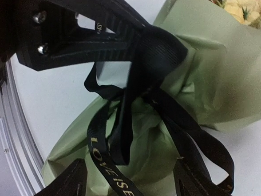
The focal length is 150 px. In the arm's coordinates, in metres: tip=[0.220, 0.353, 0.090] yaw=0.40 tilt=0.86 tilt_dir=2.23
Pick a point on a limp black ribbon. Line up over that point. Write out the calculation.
Limp black ribbon: at (98, 154)
Where the gripper would land: (146, 159)
Gap right in the image: about -0.026 m
Gap up in the image: about 0.007 m
Image right, in the arm's axes = (cos(yaw), sin(yaw)) = (cos(0.40), sin(0.40)) = (0.921, 0.389)
Image up, in the arm's axes = (-sin(yaw), cos(yaw)) = (-0.389, 0.921)
Move = gap right * image right + gap up * image up = -0.026 * (0.921, 0.389) + 0.007 * (-0.389, 0.921) = (-0.027, -0.004) m
Target = tip + move = (0.220, 0.353) + (-0.027, -0.004) = (0.193, 0.349) m
Distance to move = sqrt((-0.027)^2 + (-0.004)^2) = 0.027 m
Lined up to begin with (within 0.02 m)? 0.027 >= 0.02, so no
